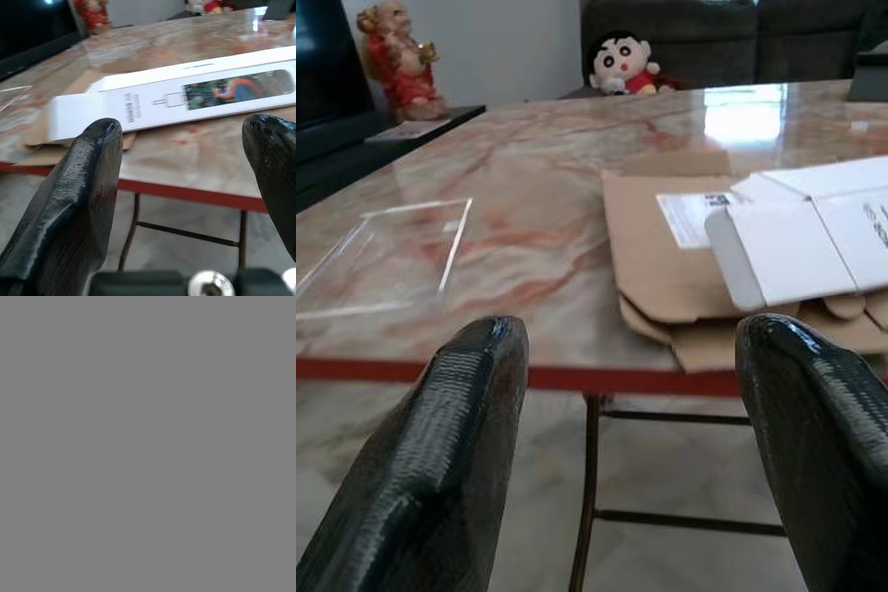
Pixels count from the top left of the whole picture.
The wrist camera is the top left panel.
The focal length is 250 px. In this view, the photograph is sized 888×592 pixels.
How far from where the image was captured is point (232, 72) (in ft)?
0.879

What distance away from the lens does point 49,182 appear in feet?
0.202

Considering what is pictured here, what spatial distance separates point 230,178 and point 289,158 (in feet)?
0.457

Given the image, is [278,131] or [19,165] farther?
[19,165]

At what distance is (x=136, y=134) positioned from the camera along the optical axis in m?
0.268

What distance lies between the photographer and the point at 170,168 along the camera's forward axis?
0.226m

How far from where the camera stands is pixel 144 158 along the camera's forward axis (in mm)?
243

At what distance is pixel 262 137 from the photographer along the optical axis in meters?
0.081

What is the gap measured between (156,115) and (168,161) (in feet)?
0.187

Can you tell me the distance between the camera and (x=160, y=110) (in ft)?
0.866

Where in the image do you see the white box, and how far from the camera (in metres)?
[202, 92], 0.263 metres

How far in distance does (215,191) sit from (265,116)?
0.115m

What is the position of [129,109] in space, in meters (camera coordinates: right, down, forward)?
(-0.019, -0.041, 0.267)

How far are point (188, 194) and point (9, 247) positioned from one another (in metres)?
0.163

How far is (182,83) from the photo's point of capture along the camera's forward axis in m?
0.271

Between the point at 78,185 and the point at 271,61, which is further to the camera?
the point at 271,61

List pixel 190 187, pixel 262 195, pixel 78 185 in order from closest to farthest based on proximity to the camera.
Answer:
pixel 78 185
pixel 262 195
pixel 190 187

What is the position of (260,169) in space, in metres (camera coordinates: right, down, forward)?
(0.039, 0.007, 0.085)
